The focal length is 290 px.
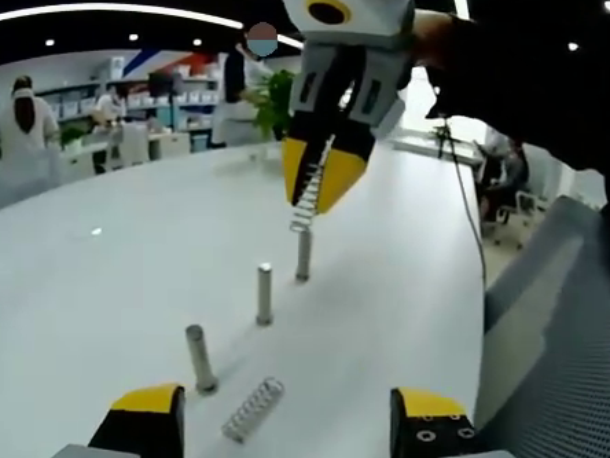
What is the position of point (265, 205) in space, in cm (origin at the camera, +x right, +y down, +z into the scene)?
(-7.7, -4.6, 57.0)

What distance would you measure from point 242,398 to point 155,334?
10.4 centimetres

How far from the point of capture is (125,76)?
3473 millimetres

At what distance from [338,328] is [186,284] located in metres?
0.173

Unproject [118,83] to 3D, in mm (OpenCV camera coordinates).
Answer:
(-2826, -2333, 3417)

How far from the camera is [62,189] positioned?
0.723 m

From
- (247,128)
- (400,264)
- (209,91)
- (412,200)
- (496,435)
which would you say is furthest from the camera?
(209,91)

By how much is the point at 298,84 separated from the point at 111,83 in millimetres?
4826

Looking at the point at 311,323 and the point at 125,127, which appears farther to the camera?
the point at 125,127

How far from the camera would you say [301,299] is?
0.958 ft

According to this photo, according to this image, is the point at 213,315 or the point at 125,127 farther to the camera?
the point at 125,127

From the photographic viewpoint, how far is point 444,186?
91.9 cm

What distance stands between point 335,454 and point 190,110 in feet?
15.663

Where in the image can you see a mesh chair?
(601, 367)

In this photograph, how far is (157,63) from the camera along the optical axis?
12.385 ft

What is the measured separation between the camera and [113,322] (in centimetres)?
22.6

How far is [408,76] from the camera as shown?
0.570 feet

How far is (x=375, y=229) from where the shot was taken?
491mm
